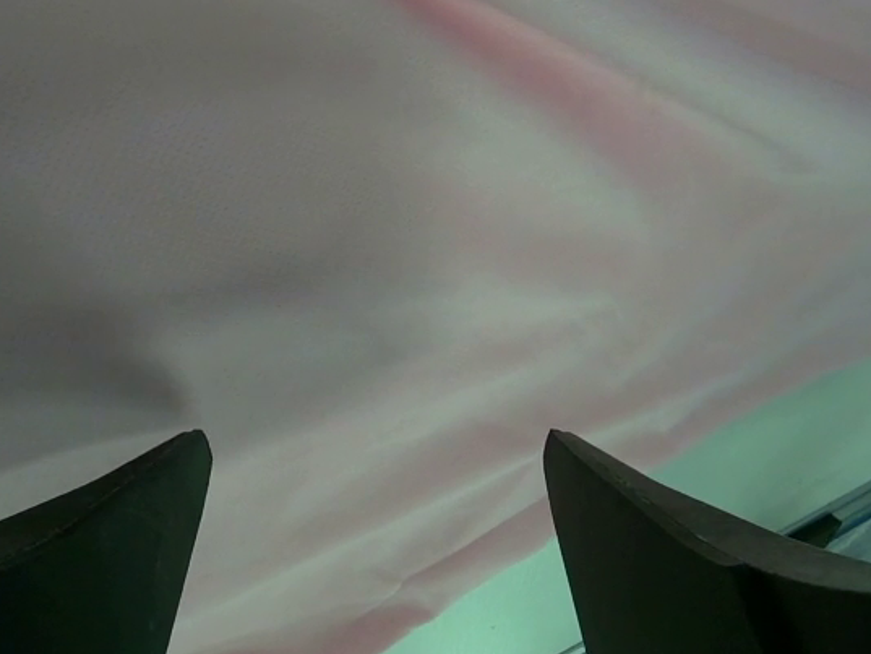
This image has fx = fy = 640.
Tell me the gap between the fingertips and the fabric seen at (372, 226).
about 50 millimetres
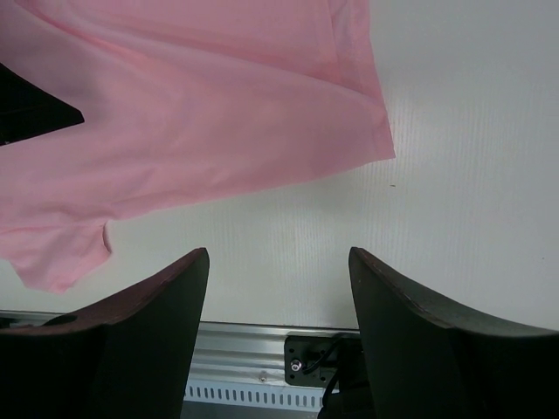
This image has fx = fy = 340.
Tell me the gap between the fingertips and the fabric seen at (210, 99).
about 273 millimetres
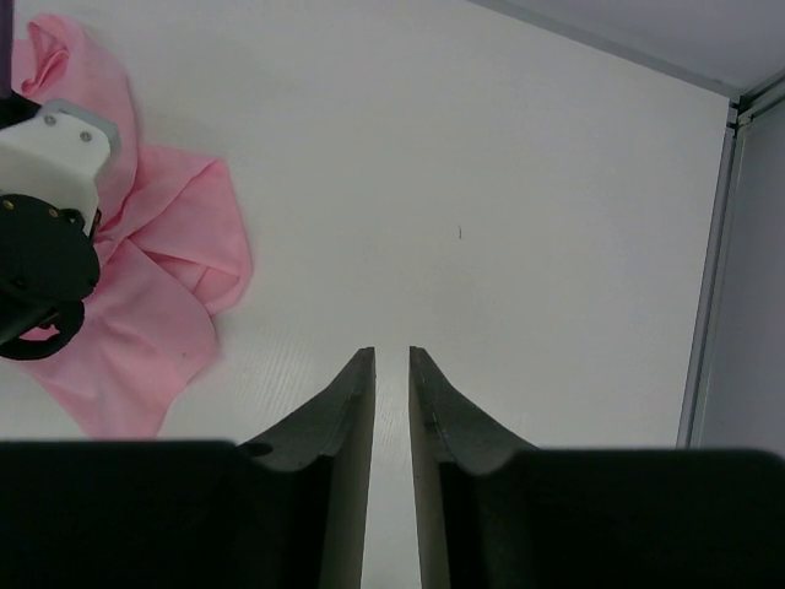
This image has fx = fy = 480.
Tell me the gap between the fingertips and the fabric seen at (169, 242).
about 391 millimetres
